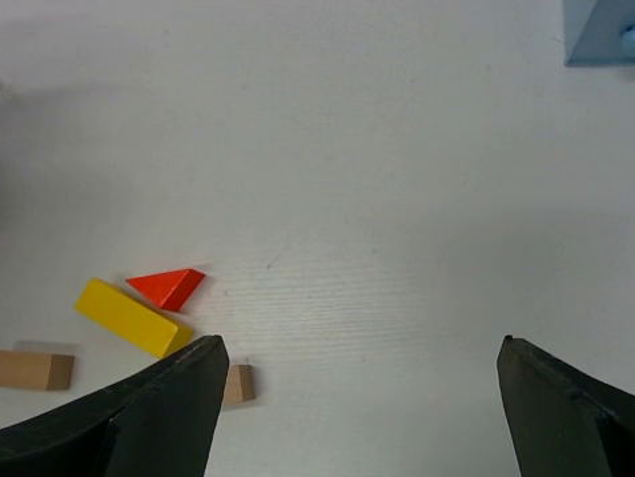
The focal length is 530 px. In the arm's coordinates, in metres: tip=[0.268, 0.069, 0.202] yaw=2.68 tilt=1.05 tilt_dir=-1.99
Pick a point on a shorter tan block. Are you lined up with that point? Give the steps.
Shorter tan block: at (7, 369)
Where the gripper would land, going straight down: (391, 364)
Error right in the picture ≈ -0.259 m
Error up in the picture ≈ -0.003 m
Picture right, in the arm's axes = (cos(yaw), sin(yaw)) = (cos(2.68), sin(2.68)) = (-0.895, 0.445)
Picture up, in the arm's axes = (-sin(yaw), cos(yaw)) = (-0.445, -0.895)
Move = error right × picture right + error up × picture up = -0.259 × (-0.895, 0.445) + (-0.003) × (-0.445, -0.895) = (0.233, -0.113) m
Goal = tip + move = (0.268, 0.069) + (0.233, -0.113) = (0.501, -0.044) m
Distance to move = √(0.233² + (-0.113)²) = 0.259 m
Lined up (within 0.02 m)? 0.259 ≥ 0.02, so no
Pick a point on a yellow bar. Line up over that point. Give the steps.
Yellow bar: at (101, 303)
Where the gripper would land, going straight down: (391, 364)
Error right in the picture ≈ -0.193 m
Error up in the picture ≈ 0.042 m
Picture right, in the arm's axes = (cos(yaw), sin(yaw)) = (cos(2.68), sin(2.68)) = (-0.895, 0.445)
Picture up, in the arm's axes = (-sin(yaw), cos(yaw)) = (-0.445, -0.895)
Move = error right × picture right + error up × picture up = -0.193 × (-0.895, 0.445) + 0.042 × (-0.445, -0.895) = (0.154, -0.123) m
Goal = tip + move = (0.268, 0.069) + (0.154, -0.123) = (0.422, -0.054) m
Distance to move = √(0.154² + (-0.123)²) = 0.197 m
Lined up before the move (within 0.02 m)? 0.197 ≥ 0.02, so no
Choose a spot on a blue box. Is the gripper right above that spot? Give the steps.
Blue box: at (634, 9)
Where the gripper would land, going straight down: (391, 364)
Error right in the picture ≈ 0.154 m
Error up in the picture ≈ 0.207 m
Picture right, in the arm's axes = (cos(yaw), sin(yaw)) = (cos(2.68), sin(2.68)) = (-0.895, 0.445)
Picture up, in the arm's axes = (-sin(yaw), cos(yaw)) = (-0.445, -0.895)
Move = error right × picture right + error up × picture up = 0.154 × (-0.895, 0.445) + 0.207 × (-0.445, -0.895) = (-0.230, -0.117) m
Goal = tip + move = (0.268, 0.069) + (-0.230, -0.117) = (0.038, -0.048) m
Distance to move = √((-0.230)² + (-0.117)²) = 0.258 m
Lined up (within 0.02 m)? 0.258 ≥ 0.02, so no
